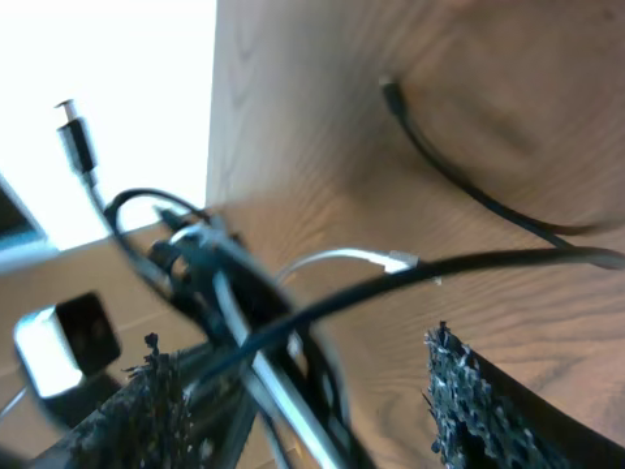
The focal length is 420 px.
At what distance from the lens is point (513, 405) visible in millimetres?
64

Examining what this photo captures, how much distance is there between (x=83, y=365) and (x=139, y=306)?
784mm

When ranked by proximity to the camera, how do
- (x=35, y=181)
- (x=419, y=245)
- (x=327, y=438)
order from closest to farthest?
(x=327, y=438) < (x=419, y=245) < (x=35, y=181)

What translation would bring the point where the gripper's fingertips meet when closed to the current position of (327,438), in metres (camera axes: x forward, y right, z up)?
(0.023, 0.009, -0.022)

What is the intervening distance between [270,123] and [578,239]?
371 mm

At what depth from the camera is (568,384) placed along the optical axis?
0.241 m

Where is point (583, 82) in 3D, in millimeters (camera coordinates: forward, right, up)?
(184, 116, 65)

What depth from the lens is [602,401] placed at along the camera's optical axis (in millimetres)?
225

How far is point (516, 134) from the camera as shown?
22.0cm

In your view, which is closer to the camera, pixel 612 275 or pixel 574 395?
pixel 612 275

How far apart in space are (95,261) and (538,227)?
954mm

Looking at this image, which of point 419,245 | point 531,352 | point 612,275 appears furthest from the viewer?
point 419,245

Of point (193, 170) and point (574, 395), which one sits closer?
point (574, 395)

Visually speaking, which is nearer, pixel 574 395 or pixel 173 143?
pixel 574 395

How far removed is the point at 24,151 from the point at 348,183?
1.817 feet

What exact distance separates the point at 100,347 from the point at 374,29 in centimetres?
26.4

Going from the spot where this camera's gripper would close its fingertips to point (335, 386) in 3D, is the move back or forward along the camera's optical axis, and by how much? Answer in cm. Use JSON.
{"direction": "forward", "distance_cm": 3.0}

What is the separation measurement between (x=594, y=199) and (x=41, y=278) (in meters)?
1.027

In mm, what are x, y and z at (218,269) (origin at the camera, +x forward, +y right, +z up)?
(137, -31, -11)

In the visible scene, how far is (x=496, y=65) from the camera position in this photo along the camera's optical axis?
21.8 cm

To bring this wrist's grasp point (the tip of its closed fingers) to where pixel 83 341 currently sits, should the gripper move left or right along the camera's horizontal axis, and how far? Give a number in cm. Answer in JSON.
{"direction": "left", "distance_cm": 11.1}

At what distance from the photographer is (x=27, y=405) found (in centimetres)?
79.8

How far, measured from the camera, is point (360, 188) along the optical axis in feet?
1.210

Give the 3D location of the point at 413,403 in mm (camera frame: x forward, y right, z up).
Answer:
(405, 95, -160)

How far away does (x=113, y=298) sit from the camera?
0.923 metres

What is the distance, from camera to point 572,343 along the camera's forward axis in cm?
23.0

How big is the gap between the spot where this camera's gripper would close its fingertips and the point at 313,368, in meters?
0.030
